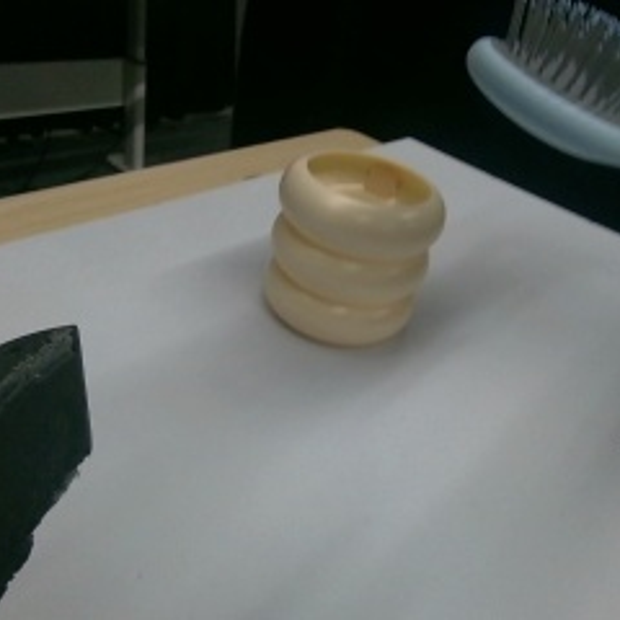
* **the cream-coloured holder at column 355, row 246 aperture needed:** 9.6 centimetres
* **the cream-coloured holder at column 355, row 246 depth value:** 31.3 centimetres
